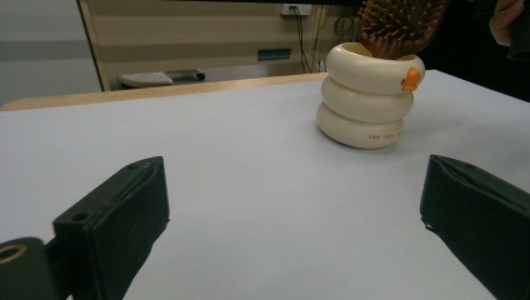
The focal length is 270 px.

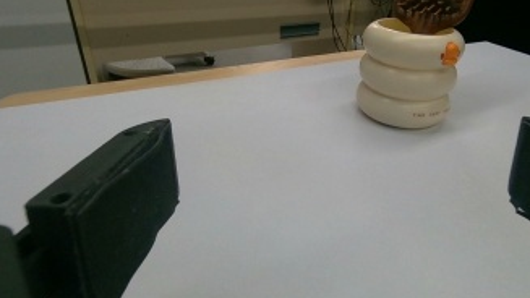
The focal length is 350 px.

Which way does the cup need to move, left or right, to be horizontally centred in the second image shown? left
